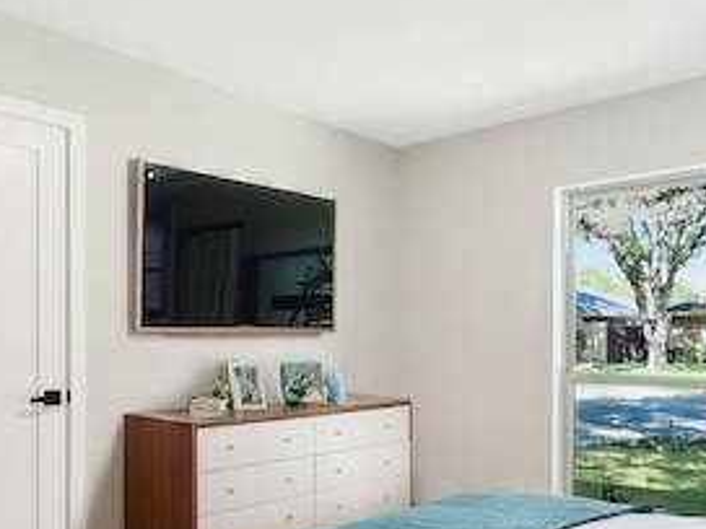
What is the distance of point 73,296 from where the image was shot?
3.18 metres

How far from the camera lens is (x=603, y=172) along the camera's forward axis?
4.01 metres

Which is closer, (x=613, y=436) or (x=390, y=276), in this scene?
(x=613, y=436)

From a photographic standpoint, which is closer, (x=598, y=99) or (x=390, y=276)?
(x=598, y=99)

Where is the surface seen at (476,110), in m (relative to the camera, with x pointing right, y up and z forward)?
(0.70, 0.86, 4.24)

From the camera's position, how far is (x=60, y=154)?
3206 mm

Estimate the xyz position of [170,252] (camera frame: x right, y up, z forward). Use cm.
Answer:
(-88, 4, 353)

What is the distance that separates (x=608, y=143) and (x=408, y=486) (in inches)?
87.1

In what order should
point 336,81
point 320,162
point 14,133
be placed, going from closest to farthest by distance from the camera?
point 14,133 < point 336,81 < point 320,162

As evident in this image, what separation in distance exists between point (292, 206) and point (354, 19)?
1.31m

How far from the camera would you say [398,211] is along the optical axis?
16.3 ft

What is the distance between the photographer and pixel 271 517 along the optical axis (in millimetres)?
3294

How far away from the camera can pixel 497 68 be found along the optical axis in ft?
11.8

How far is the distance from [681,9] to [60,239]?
8.90 feet

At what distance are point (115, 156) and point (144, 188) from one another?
19cm

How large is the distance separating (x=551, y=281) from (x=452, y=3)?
1.84 metres

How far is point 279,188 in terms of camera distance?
415 centimetres

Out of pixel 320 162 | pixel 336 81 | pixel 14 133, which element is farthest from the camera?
pixel 320 162

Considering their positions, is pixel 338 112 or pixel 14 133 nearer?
pixel 14 133

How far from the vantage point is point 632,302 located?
158 inches

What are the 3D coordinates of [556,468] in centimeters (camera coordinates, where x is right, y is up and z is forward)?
(117, -118, 406)

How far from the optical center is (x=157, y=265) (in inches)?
137

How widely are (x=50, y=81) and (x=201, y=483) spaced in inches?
72.3
